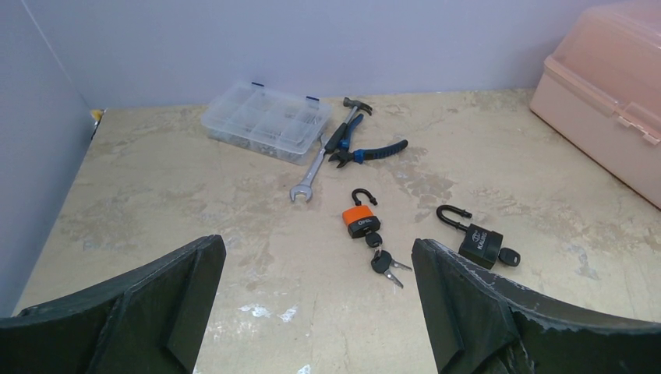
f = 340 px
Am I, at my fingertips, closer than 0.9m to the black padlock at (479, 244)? Yep
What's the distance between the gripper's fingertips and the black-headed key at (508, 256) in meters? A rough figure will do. 0.41
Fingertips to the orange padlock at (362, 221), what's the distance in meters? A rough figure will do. 0.34
